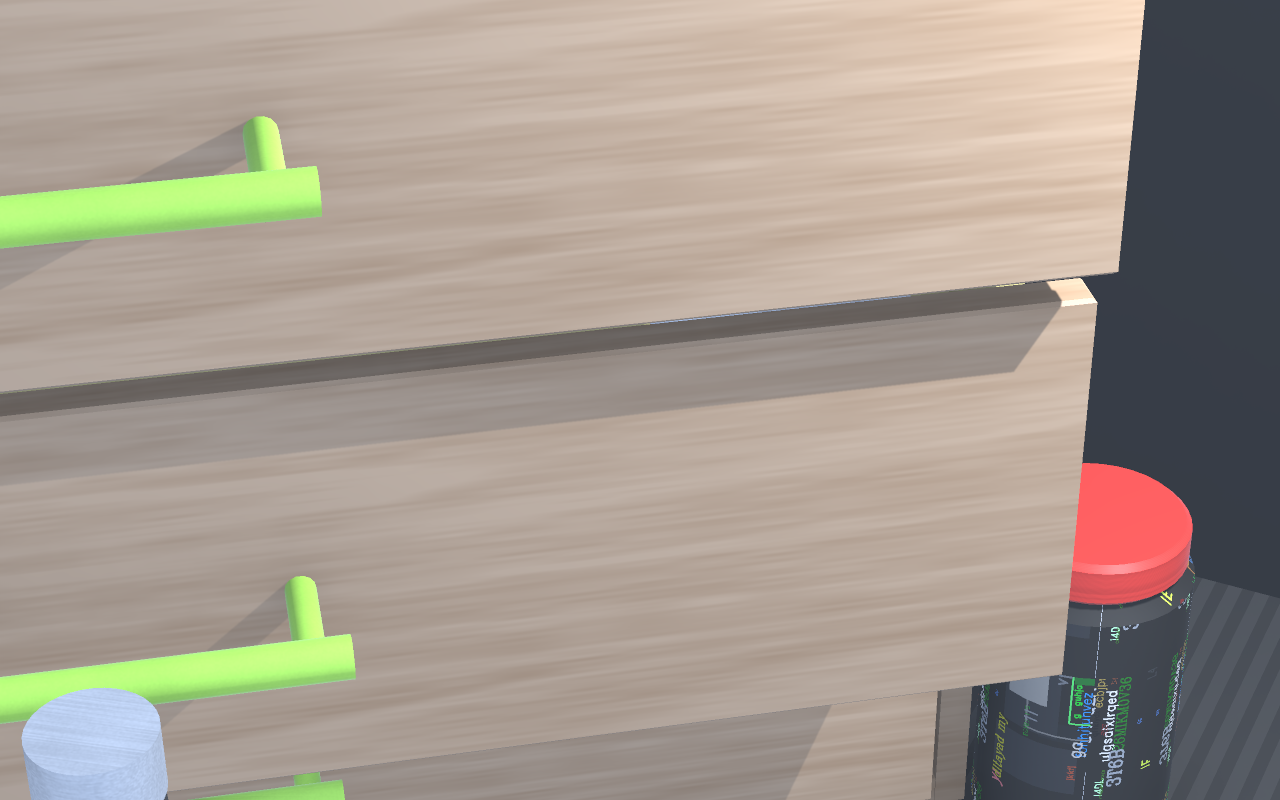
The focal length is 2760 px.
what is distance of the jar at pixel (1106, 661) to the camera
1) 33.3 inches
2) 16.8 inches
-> 1)
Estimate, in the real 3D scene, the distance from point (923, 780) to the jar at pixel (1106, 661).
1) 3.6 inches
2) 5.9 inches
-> 1)
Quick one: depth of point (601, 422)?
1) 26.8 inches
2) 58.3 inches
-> 1)
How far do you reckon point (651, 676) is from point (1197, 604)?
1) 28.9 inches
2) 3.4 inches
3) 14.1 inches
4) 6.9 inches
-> 3)
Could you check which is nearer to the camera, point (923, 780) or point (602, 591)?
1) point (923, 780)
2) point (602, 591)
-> 2)
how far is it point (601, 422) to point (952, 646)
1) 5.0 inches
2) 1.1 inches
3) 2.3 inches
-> 1)
